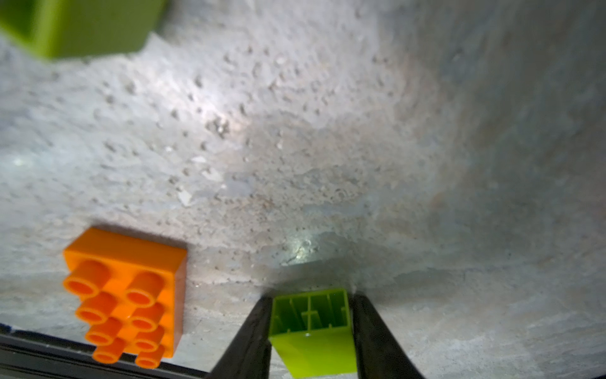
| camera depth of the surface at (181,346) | 4 in |
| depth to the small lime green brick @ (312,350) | 3 in |
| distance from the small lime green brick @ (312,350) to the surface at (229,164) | 3 in |
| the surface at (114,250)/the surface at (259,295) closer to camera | the surface at (114,250) |
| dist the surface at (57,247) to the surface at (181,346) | 3 in |
